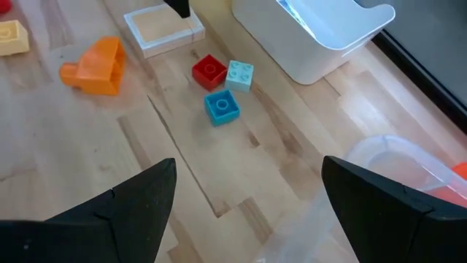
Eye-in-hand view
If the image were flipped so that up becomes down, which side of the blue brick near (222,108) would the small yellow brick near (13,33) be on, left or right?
left
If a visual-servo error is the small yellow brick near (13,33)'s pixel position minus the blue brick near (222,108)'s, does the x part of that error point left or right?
left
